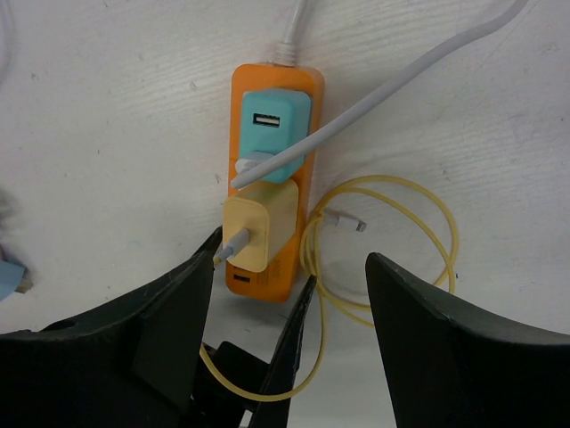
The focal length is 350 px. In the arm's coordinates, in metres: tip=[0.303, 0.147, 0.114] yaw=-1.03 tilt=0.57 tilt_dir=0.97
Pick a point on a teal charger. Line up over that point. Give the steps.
Teal charger: pixel (276, 115)
Where the gripper would land: (328, 194)
Offset right in the picture ≈ -0.012 m
Offset up in the picture ≈ 0.058 m
Picture right, in the arm's axes = (cos(yaw), sin(yaw)) = (cos(-1.03), sin(-1.03)) = (0.515, -0.857)
Picture up, in the arm's axes = (-sin(yaw), cos(yaw)) = (0.857, 0.515)
Move = offset right × picture right + offset up × picture up = -0.012 × (0.515, -0.857) + 0.058 × (0.857, 0.515) = (0.044, 0.040) m
Target = tip + move = (0.303, 0.147) + (0.044, 0.040) = (0.347, 0.187) m
Distance to move = √(0.044² + 0.040²) = 0.059 m
Already lined up (within 0.02 m)? 0.059 ≥ 0.02, so no
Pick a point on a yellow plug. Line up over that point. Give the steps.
Yellow plug: pixel (262, 209)
Where the gripper would land: (328, 194)
Offset right in the picture ≈ -0.020 m
Offset up in the picture ≈ 0.013 m, after correcting for the viewing angle (in raw pixels, the point is below the landing spot)
Picture right, in the arm's axes = (cos(yaw), sin(yaw)) = (cos(-1.03), sin(-1.03)) = (0.515, -0.857)
Picture up, in the arm's axes = (-sin(yaw), cos(yaw)) = (0.857, 0.515)
Move = offset right × picture right + offset up × picture up = -0.020 × (0.515, -0.857) + 0.013 × (0.857, 0.515) = (0.001, 0.024) m
Target = tip + move = (0.303, 0.147) + (0.001, 0.024) = (0.304, 0.171) m
Distance to move = √(0.001² + 0.024²) = 0.024 m
Already lined up (within 0.02 m)? 0.024 ≥ 0.02, so no
